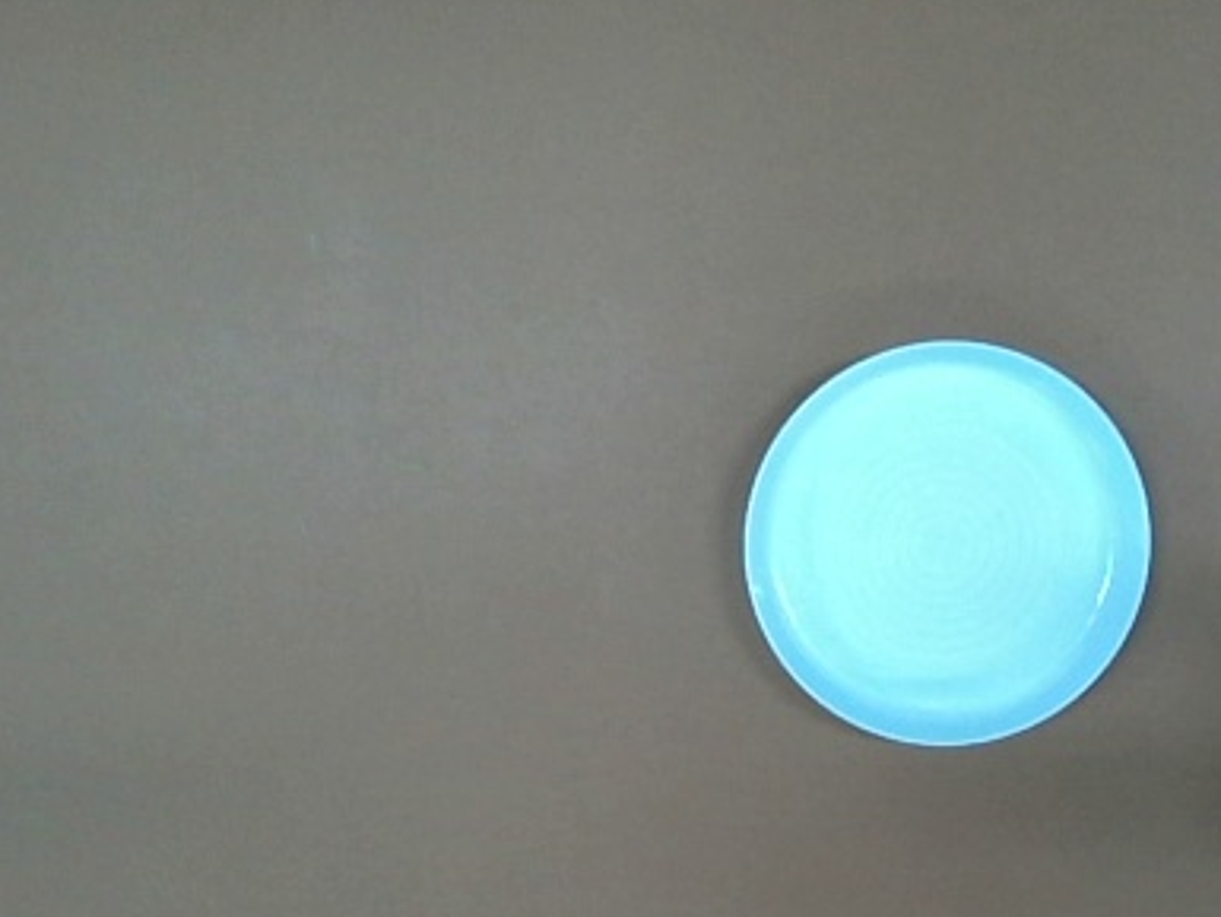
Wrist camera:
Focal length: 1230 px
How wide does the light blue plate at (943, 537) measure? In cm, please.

18.9 centimeters

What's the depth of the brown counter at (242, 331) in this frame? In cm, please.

I'd say 57.9 centimeters.

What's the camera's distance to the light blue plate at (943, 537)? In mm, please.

Close to 578 millimeters.

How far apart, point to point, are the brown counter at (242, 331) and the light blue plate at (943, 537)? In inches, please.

About 13.6 inches.

